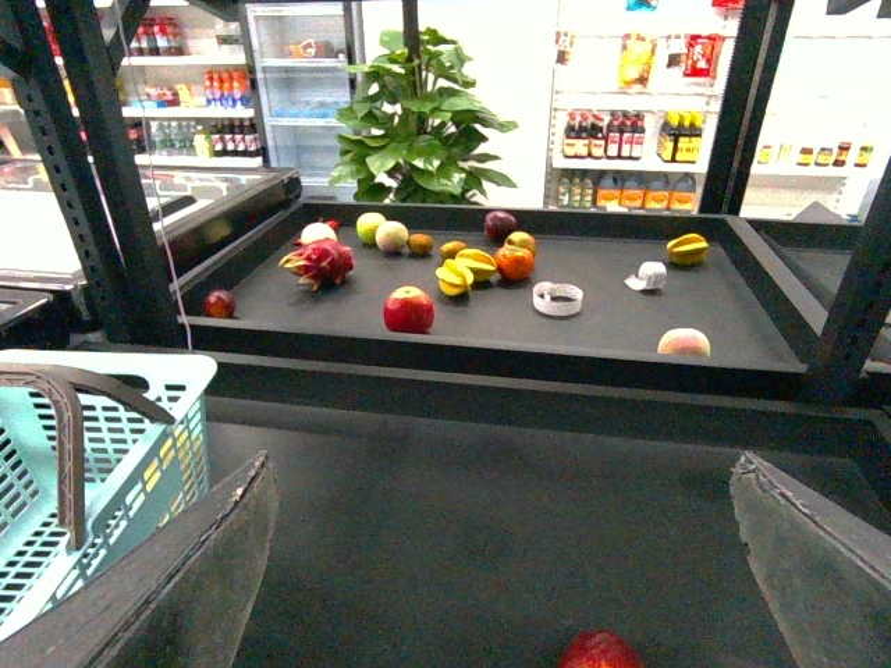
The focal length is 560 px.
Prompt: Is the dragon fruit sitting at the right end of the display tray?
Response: No, the dragon fruit is toward the left side of the tray.

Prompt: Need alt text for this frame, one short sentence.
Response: Gripper view of a dark display stand with scattered fruit, with stocked store shelves behind.

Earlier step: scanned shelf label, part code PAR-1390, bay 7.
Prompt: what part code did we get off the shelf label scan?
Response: PAR-1390

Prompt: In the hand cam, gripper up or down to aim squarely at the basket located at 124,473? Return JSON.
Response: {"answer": "down"}

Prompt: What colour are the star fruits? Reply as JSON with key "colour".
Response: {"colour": "yellow"}

